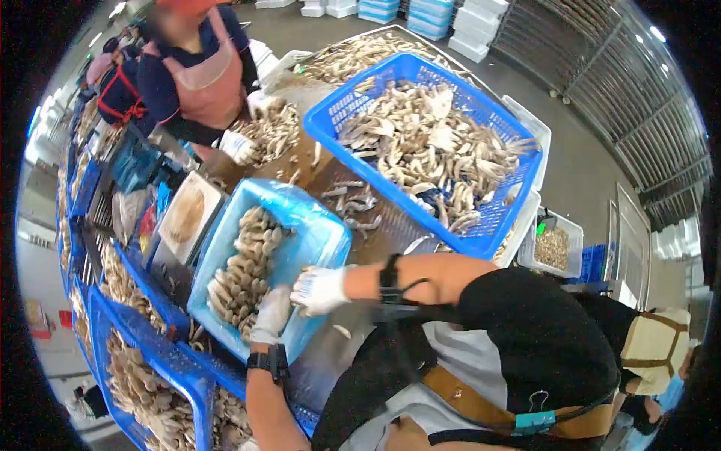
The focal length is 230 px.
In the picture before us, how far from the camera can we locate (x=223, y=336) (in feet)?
1.449

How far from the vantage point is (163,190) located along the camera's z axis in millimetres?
1162

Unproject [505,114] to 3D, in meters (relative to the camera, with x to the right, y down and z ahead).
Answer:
(0.440, -0.379, 0.573)

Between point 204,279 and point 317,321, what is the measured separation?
1.065 feet

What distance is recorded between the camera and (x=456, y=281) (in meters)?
0.303

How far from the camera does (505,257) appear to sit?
0.959m

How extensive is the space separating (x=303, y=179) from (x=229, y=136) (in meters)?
0.301

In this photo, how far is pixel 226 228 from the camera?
0.511 meters

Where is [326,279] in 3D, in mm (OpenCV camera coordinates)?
(-69, 78, 378)

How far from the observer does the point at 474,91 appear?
0.596 m

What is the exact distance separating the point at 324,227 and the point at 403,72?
66.2 centimetres

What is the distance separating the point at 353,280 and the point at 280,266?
31.4cm

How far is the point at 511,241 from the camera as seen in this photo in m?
1.014

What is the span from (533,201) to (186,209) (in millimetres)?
1487

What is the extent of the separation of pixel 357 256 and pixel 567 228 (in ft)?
6.055

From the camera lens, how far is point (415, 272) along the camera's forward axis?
32.5cm

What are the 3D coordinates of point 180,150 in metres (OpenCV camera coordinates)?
(-1.505, -0.658, 1.310)

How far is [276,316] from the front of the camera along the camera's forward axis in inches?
17.27
